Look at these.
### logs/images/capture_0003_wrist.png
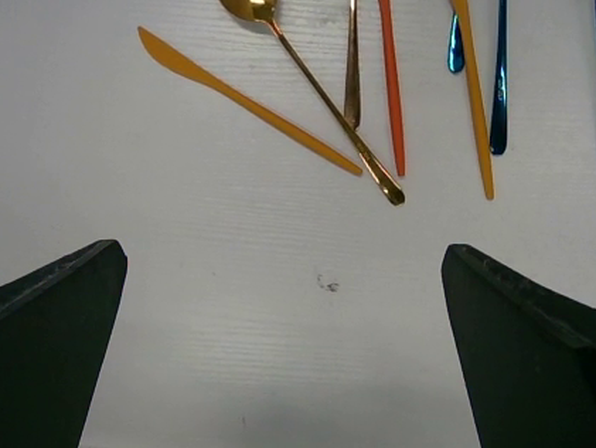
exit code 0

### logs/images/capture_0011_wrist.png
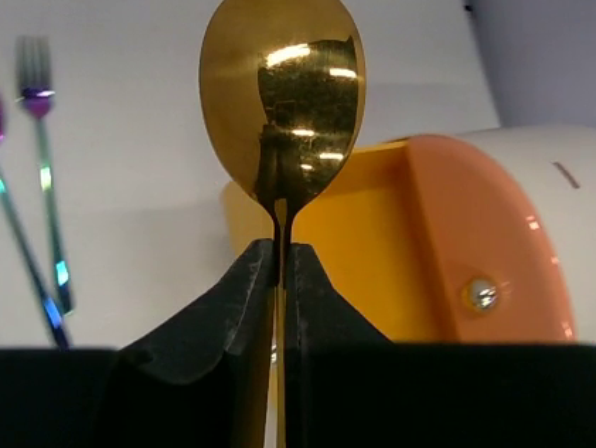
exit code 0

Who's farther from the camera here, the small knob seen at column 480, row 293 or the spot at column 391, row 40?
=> spot at column 391, row 40
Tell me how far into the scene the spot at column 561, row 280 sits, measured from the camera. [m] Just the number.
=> 0.302
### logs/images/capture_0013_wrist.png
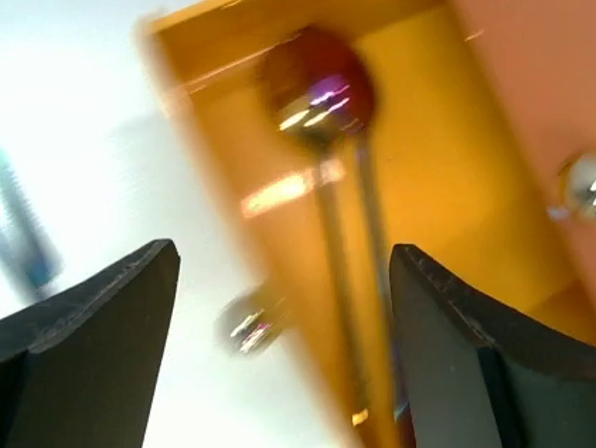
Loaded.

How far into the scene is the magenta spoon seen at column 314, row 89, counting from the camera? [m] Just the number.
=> 0.232
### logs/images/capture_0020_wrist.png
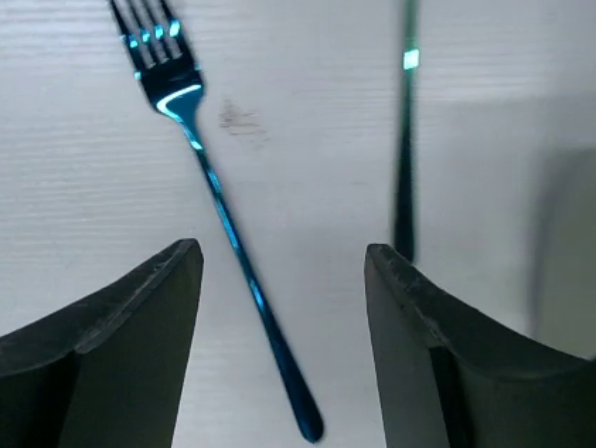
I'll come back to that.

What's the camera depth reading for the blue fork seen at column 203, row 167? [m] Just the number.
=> 0.228
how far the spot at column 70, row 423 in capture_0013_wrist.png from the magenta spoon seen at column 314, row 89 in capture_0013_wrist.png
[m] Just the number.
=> 0.174
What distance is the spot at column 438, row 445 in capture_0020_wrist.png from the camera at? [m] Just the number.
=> 0.076
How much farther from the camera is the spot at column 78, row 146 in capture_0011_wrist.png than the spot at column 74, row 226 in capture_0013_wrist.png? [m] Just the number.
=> 0.111
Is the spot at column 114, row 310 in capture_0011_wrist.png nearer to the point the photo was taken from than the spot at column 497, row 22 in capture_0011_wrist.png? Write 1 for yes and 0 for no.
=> 1
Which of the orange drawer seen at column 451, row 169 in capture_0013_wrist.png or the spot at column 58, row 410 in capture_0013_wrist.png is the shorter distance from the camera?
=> spot at column 58, row 410 in capture_0013_wrist.png
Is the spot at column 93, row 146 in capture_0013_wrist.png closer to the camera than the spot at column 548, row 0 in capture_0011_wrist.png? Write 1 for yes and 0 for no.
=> 1
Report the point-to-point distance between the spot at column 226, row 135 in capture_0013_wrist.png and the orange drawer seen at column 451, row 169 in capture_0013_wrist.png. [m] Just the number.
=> 0.107
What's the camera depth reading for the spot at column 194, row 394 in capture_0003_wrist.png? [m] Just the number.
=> 0.406
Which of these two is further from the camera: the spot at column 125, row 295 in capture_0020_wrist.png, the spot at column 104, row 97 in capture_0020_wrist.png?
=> spot at column 104, row 97 in capture_0020_wrist.png
